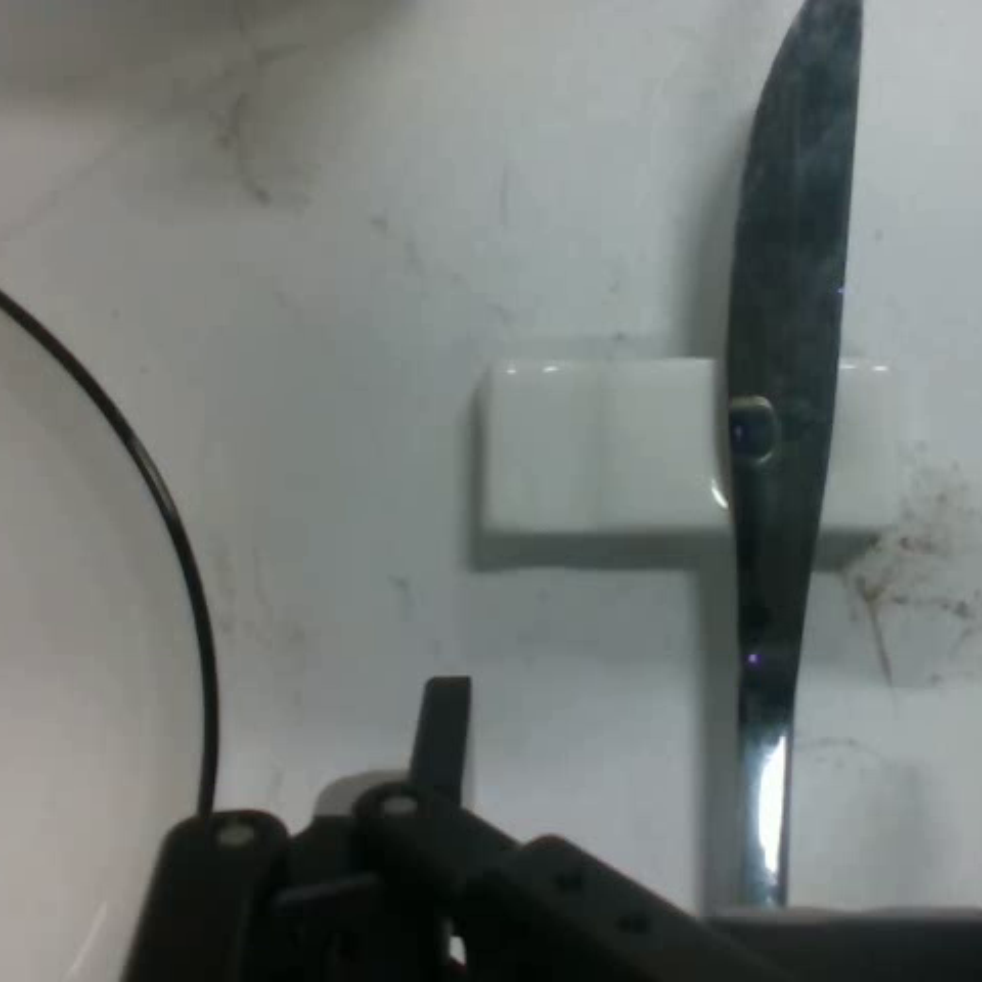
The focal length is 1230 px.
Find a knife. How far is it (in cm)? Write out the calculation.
Location: (792, 219)
Edges: (729, 447), (826, 455)
Size in pixels = sqrt((826 - 729)^2 + (455 - 447)^2) = 97 px
Real size ≈ 1.6 cm
Depth = focal length * real size / size in pixels = 1230 * 1.6 / 97 = 20.3 cm
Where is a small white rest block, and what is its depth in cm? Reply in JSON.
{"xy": [602, 449], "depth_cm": 20.8}
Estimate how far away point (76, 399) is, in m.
0.220
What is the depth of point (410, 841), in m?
0.121
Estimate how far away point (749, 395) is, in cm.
20.3
